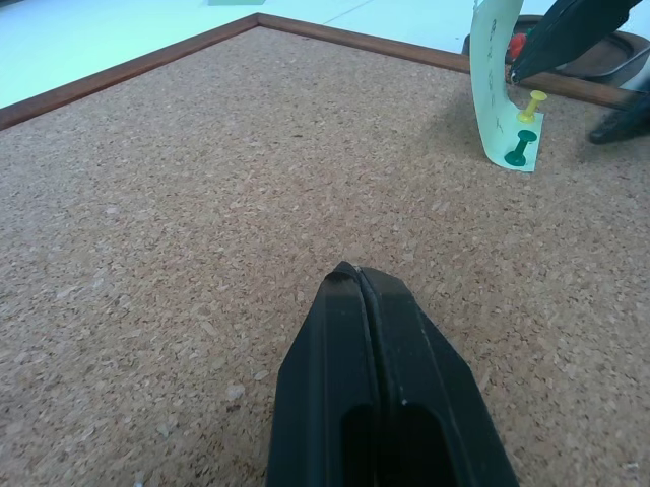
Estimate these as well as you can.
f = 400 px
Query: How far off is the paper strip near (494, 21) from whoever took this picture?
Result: The paper strip near (494, 21) appears at a camera distance of 0.135 meters.
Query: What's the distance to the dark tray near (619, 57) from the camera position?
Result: The distance from the camera to the dark tray near (619, 57) is 0.233 meters.
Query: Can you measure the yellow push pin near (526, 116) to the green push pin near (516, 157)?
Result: The segment joining the yellow push pin near (526, 116) and the green push pin near (516, 157) has a length of 0.035 meters.
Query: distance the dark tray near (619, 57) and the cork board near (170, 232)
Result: Going straight from the dark tray near (619, 57) to the cork board near (170, 232) covers 0.269 meters.
